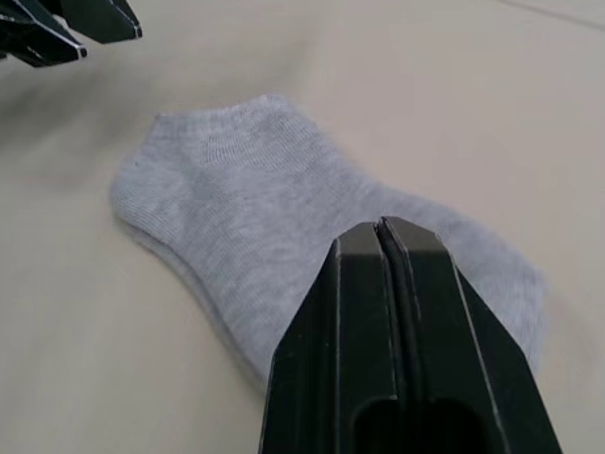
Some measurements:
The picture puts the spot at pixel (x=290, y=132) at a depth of 0.235 m.
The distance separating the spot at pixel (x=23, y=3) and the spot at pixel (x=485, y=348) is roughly 0.242 m.
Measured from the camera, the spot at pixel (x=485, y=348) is 0.061 m away.
